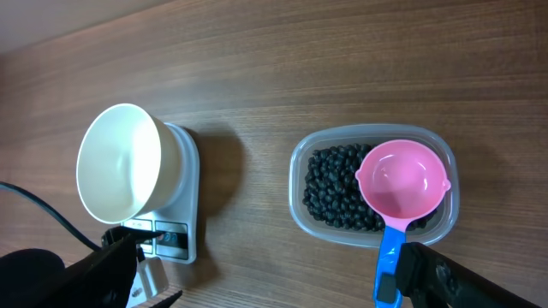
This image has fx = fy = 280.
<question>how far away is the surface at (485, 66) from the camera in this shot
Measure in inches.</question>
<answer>12.2in.</answer>
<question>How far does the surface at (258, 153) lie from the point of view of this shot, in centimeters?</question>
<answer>41.1cm.</answer>
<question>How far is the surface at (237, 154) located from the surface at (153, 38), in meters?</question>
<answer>0.311m.</answer>
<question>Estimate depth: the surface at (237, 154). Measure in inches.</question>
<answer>16.7in.</answer>
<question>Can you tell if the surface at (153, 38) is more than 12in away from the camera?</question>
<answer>Yes.</answer>
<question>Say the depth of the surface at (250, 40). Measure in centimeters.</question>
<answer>44.5cm.</answer>
